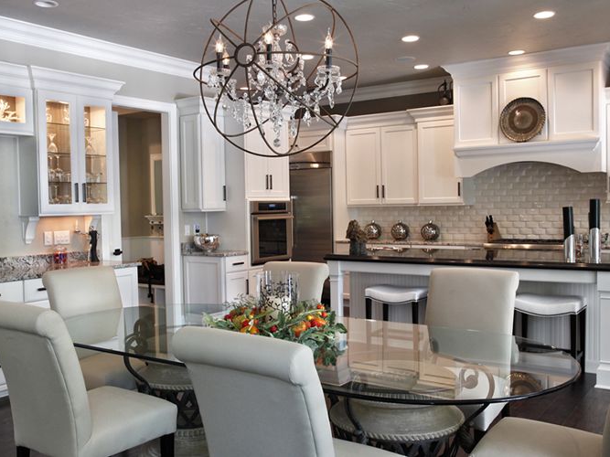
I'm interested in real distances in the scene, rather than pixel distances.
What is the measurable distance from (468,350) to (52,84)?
3.70 metres

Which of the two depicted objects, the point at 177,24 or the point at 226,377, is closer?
the point at 226,377

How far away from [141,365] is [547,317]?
9.60 ft

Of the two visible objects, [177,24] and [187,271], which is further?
[187,271]

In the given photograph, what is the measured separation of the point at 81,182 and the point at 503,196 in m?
4.55

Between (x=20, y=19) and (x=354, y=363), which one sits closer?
(x=354, y=363)

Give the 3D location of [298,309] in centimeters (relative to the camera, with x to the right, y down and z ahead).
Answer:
(-3, 33, 250)

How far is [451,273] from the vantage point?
129 inches

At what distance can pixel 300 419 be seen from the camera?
1.63 meters

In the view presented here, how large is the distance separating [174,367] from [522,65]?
4687mm

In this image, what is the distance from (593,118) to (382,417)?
14.7ft

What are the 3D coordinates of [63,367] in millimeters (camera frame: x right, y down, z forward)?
(-870, 502, 2178)

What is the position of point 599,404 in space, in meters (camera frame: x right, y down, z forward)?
(1.84, 1.10, 3.86)

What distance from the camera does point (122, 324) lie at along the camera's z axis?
3184mm

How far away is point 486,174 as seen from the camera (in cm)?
706

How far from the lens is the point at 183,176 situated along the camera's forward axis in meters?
6.06

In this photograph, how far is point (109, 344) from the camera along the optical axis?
2.79 metres

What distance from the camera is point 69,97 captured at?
476 cm

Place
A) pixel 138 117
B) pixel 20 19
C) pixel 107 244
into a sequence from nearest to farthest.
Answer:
pixel 20 19 < pixel 107 244 < pixel 138 117

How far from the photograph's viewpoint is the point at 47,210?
462 cm

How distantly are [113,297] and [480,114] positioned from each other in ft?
14.1

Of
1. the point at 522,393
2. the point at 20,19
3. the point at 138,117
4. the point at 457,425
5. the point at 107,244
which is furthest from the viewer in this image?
the point at 138,117

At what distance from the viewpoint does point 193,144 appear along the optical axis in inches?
235
